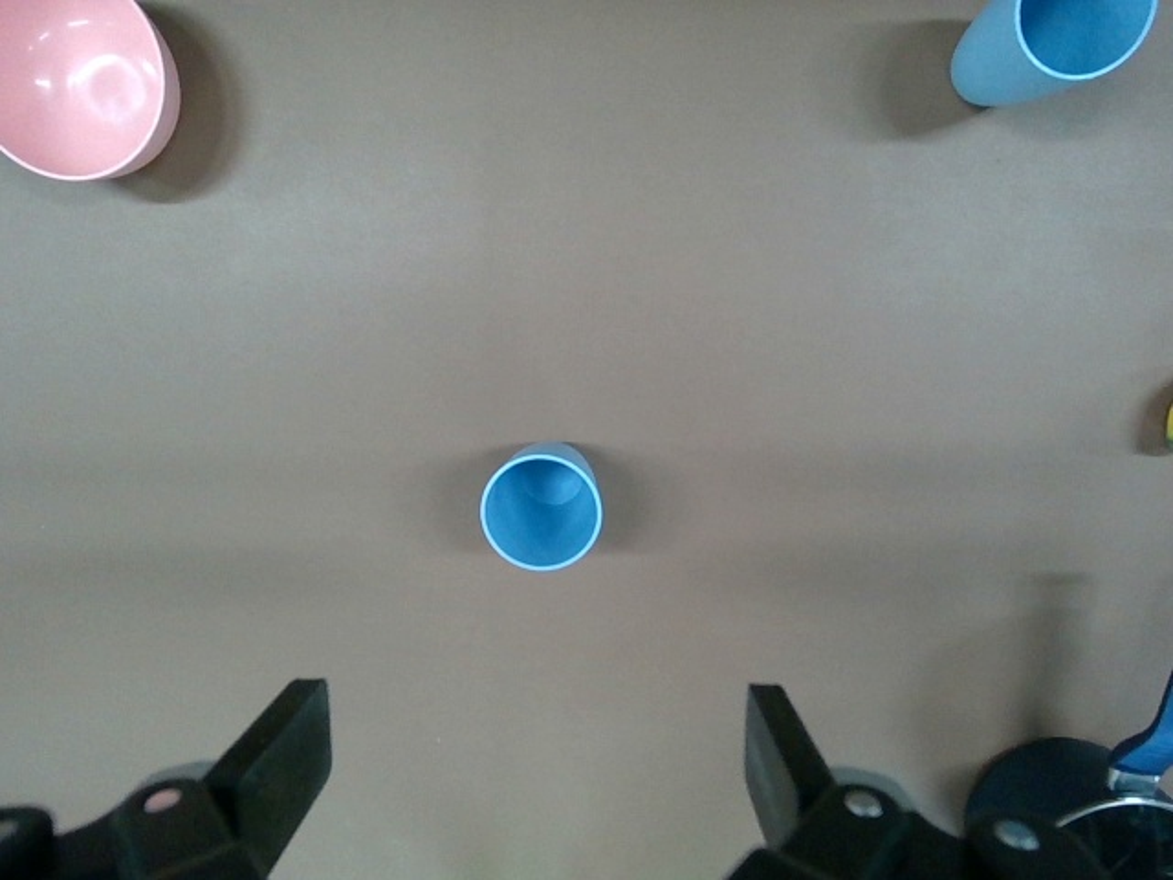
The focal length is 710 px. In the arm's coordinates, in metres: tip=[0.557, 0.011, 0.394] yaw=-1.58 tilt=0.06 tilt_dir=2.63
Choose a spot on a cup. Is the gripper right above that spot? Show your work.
Cup: pixel (539, 503)
Spot straight below the gripper: (586, 435)
Offset right in the picture ~ -0.038 m
Offset up in the picture ~ -0.051 m
Picture right, in the arm's axes = (cos(yaw), sin(yaw)) = (cos(-1.58), sin(-1.58)) = (-0.009, -1.000)
Picture up, in the arm's axes = (-sin(yaw), cos(yaw)) = (1.000, -0.009)
Move = offset right * picture right + offset up * picture up = -0.038 * (-0.009, -1.000) + (-0.051) * (1.000, -0.009) = (-0.051, 0.038) m
New position = tip + move = (0.557, 0.011) + (-0.051, 0.038) = (0.506, 0.049) m
Distance to move = sqrt((-0.051)**2 + 0.038**2) = 0.064 m
Lined up (within 0.02 m)? 0.064 >= 0.02, so no
